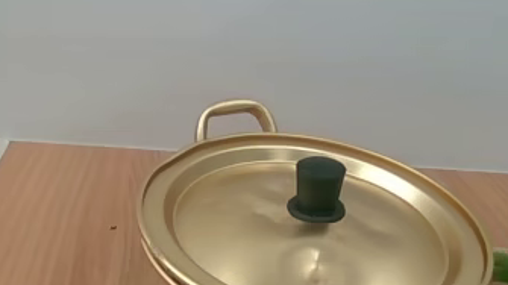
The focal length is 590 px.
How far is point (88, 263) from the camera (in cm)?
36.3
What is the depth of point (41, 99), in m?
0.47
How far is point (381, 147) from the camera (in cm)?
49.9
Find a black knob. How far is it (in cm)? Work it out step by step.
Pixel: (319, 188)
Opposite edges: (315, 223), (317, 157)
Size in pixels = √((317 − 315)² + (223 − 157)²) = 66 px
Real size ≈ 3.2 cm
Depth = focal length × real size ÷ size in pixels = 590 × 3.2 ÷ 66 = 28.6 cm
